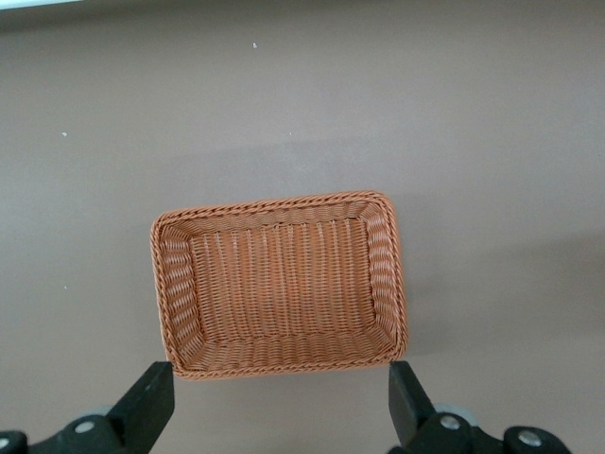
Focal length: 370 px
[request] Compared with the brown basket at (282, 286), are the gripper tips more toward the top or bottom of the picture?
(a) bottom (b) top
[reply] a
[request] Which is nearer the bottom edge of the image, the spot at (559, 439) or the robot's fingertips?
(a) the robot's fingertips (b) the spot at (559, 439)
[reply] b
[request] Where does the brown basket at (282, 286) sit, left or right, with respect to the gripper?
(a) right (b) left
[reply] b
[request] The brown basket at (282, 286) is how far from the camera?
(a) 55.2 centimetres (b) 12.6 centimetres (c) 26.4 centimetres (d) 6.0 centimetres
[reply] a
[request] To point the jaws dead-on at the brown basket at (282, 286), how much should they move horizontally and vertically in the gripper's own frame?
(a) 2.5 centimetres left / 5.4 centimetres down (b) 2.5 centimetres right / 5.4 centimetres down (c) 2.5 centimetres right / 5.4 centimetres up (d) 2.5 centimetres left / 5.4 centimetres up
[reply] a
